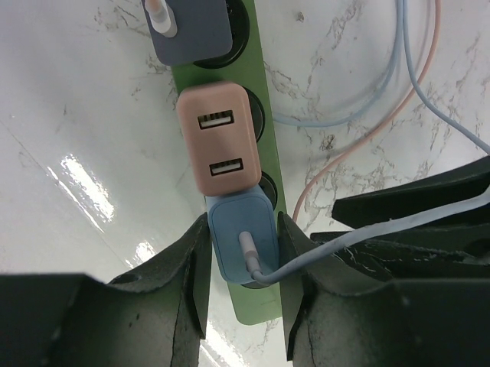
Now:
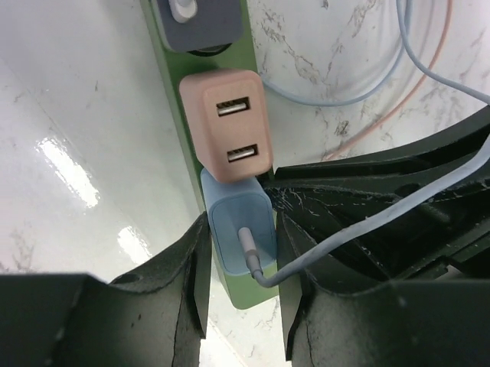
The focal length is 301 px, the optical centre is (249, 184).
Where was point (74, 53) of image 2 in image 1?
[40, 78]
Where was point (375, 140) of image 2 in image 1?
[365, 154]
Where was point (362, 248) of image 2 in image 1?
hidden
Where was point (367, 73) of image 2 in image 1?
[351, 84]
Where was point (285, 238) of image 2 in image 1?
on the gripper
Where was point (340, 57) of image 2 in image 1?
[320, 70]
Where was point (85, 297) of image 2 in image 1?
on the gripper
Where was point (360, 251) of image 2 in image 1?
hidden
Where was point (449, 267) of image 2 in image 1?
hidden
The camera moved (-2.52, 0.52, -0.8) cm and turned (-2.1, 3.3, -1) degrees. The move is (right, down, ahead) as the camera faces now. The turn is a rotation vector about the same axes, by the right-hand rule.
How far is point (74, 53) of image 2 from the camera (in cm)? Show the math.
In image 1: (40, 78)
Lens distortion: small
Without the rotation = (40, 78) rotated by (2.1, -3.3, 1) degrees = (12, 56)
Parallax in x = 12 - 74 = -62 px
Pixels from centre = 12 - 249 = -237 px
Depth = (focal length * move right - pixels from centre * move ahead) / parallax = (301 * (-2.52) - (-237) * (-0.8)) / (-62) = (-758.52 - 189.6) / (-62) = -948.12 / (-62) = 15.3 cm
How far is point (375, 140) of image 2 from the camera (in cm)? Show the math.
In image 1: (365, 154)
Lens distortion: small
Without the rotation = (365, 154) rotated by (2.1, -3.3, 1) degrees = (347, 145)
Parallax in x = 347 - 375 = -28 px
Pixels from centre = 347 - 249 = 98 px
Depth = (focal length * move right - pixels from centre * move ahead) / parallax = (301 * (-2.52) - 98 * (-0.8)) / (-28) = (-758.52 - (-78.4)) / (-28) = -680.12 / (-28) = 24.3 cm
